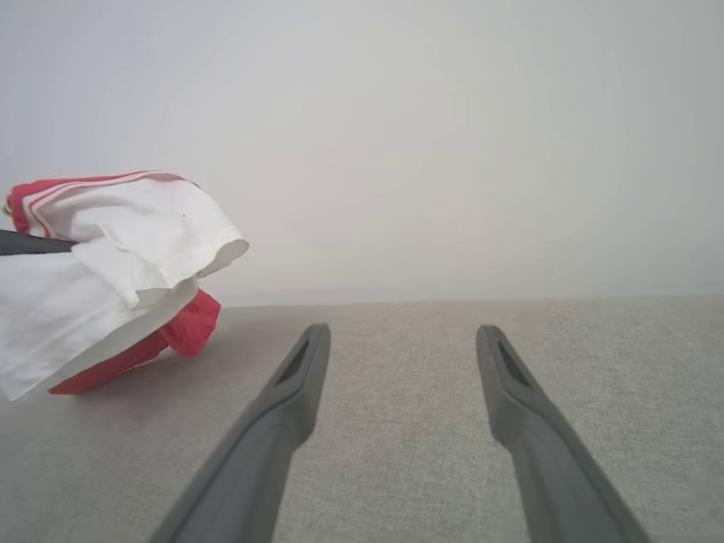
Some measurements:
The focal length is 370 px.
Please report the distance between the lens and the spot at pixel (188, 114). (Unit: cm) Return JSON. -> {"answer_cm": 58}
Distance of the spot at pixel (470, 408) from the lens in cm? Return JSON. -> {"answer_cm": 22}
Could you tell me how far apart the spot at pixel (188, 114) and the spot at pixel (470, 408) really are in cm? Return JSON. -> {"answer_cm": 57}
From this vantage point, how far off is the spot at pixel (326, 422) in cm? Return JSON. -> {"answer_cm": 25}
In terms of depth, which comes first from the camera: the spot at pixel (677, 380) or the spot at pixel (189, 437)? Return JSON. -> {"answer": "spot at pixel (677, 380)"}
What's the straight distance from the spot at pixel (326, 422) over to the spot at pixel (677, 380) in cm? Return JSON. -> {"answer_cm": 22}
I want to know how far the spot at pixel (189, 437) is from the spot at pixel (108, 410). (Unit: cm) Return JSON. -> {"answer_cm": 12}
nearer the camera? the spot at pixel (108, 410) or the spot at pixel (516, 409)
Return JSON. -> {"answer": "spot at pixel (516, 409)"}
